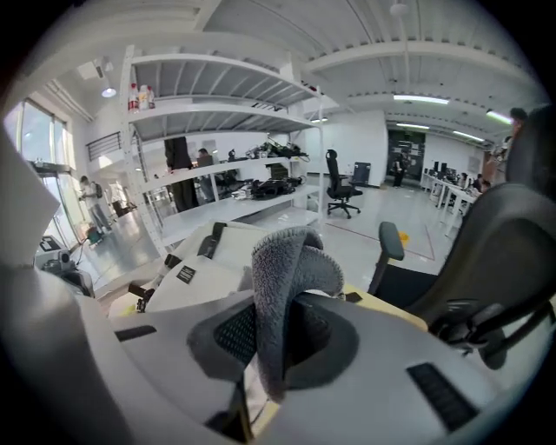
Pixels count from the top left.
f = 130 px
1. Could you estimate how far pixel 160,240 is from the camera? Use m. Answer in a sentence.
That's 0.680 m.
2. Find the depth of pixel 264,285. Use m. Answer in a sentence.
The depth is 0.077 m.
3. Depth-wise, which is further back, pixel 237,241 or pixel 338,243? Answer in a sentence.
Pixel 338,243 is the more distant one.
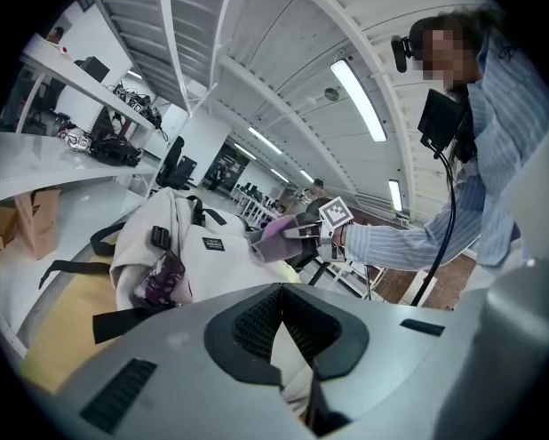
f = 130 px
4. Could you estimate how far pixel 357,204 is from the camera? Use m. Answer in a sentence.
That's 4.159 m.
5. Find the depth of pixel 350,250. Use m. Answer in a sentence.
The depth is 0.312 m.
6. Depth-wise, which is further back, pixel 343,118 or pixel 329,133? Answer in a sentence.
Pixel 329,133 is the more distant one.
